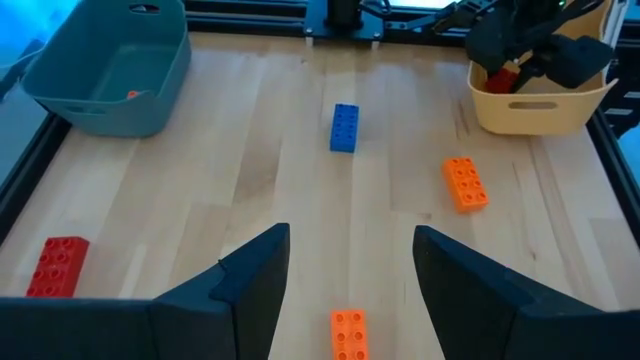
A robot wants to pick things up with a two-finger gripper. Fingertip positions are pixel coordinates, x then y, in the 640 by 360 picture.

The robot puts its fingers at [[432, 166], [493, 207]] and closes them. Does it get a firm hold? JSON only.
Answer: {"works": true}

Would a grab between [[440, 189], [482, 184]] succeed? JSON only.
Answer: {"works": true}

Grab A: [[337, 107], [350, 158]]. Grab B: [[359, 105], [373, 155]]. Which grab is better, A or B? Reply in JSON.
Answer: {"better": "A", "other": "slips"}

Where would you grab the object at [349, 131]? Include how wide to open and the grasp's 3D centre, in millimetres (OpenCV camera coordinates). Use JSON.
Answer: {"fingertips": [[324, 129], [364, 132]], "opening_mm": 54, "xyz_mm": [28, -70, 436]}

